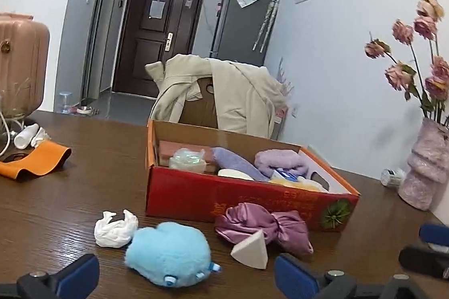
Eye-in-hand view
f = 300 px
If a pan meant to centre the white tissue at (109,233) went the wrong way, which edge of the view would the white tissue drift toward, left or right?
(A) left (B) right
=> A
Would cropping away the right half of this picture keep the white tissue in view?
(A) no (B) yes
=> B
